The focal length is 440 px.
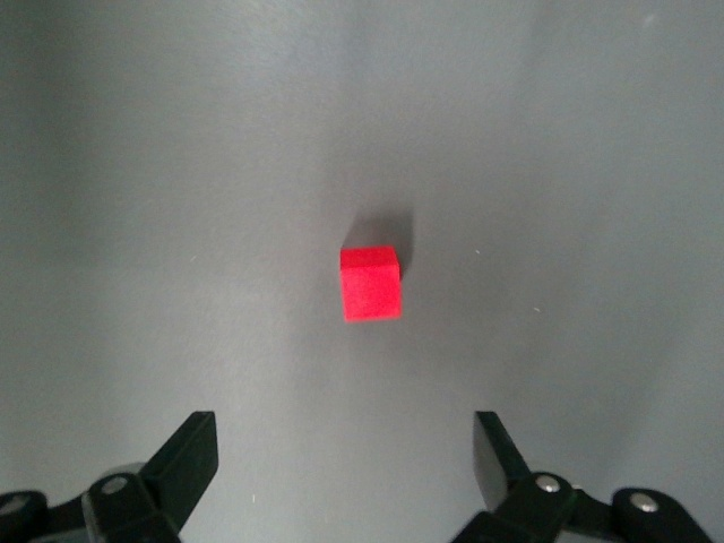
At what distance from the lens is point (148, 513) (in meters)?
0.094

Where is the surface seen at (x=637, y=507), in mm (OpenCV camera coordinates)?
(58, 50, 93)

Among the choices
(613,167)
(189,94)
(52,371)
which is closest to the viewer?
(189,94)

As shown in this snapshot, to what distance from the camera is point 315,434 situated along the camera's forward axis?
0.348 m

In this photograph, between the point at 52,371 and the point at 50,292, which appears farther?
the point at 52,371

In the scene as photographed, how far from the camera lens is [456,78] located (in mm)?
249

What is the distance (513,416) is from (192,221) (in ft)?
0.923

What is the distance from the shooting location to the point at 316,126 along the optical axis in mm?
256

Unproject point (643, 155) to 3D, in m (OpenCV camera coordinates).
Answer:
(0.174, -0.074, 0.272)

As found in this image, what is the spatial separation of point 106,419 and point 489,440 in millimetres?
318

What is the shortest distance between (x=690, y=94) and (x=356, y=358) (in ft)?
0.882

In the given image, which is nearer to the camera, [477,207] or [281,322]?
[477,207]

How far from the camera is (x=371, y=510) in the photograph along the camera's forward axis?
1.263ft

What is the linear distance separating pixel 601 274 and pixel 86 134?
0.340 metres

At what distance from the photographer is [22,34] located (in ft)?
0.758

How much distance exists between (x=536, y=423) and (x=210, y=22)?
1.184ft

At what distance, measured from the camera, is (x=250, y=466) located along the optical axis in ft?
1.175

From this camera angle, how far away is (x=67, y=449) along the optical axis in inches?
13.48

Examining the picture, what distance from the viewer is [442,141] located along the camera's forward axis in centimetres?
26.3

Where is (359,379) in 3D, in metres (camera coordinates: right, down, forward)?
(-0.004, 0.080, 0.328)

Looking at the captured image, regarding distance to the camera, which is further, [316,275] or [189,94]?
[316,275]

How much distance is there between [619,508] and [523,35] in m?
0.238

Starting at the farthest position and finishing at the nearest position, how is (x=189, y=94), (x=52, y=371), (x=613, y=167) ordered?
(x=52, y=371), (x=613, y=167), (x=189, y=94)
